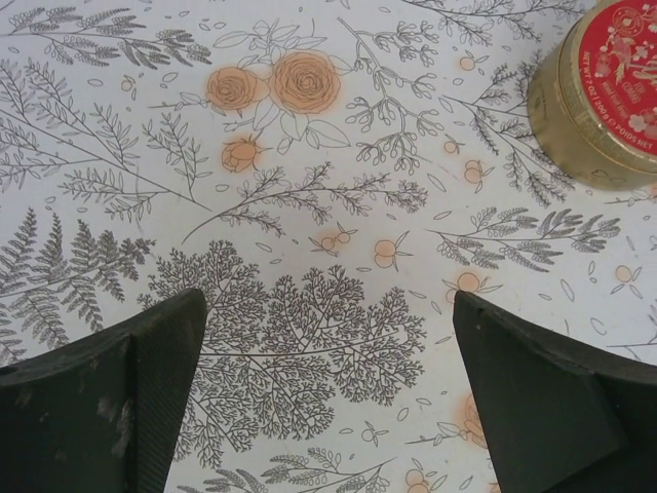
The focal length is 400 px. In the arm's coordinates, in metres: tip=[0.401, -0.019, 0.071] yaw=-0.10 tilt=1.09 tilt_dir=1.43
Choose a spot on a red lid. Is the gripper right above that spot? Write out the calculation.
Red lid: at (606, 92)
Spot straight below the gripper: (319, 309)
Offset right in the image ~ 0.138 m
Offset up in the image ~ 0.104 m
Image right, in the arm's axes = (cos(yaw), sin(yaw)) = (cos(-0.10), sin(-0.10)) = (0.995, -0.100)
Image up, in the arm's axes = (-sin(yaw), cos(yaw)) = (0.100, 0.995)
Move = offset right * image right + offset up * image up = 0.138 * (0.995, -0.100) + 0.104 * (0.100, 0.995) = (0.148, 0.090) m
Goal = tip + move = (0.401, -0.019) + (0.148, 0.090) = (0.549, 0.071) m
Distance to move = sqrt(0.148**2 + 0.090**2) = 0.173 m
Lined up (within 0.02 m)? 0.173 >= 0.02, so no
